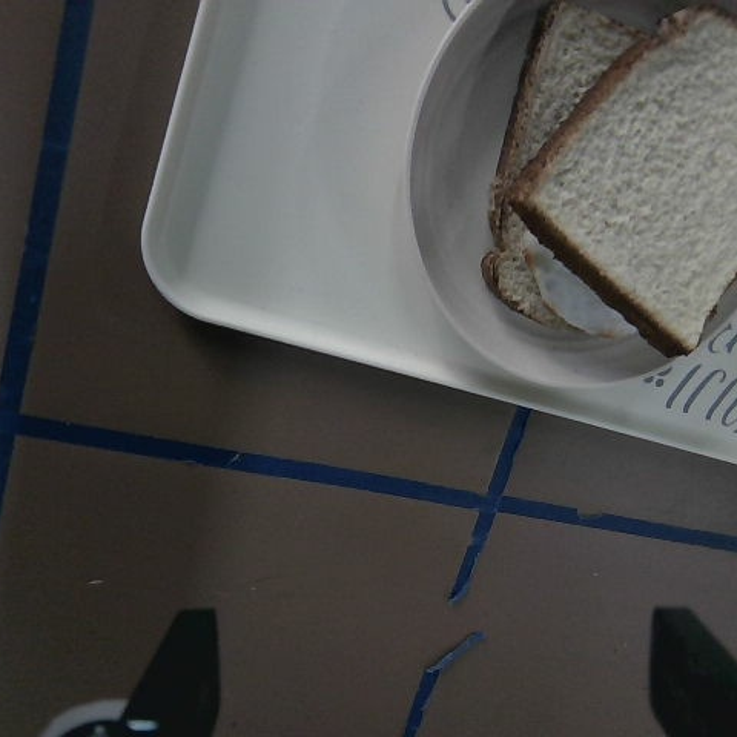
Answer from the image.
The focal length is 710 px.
### Find the depth of the tray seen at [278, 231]. (Unit: m) A rough figure will do.
approx. 0.31 metres

### Which horizontal and vertical shift centers the end effector on the tray, in m? A rough figure will do.
left 0.05 metres, up 0.10 metres

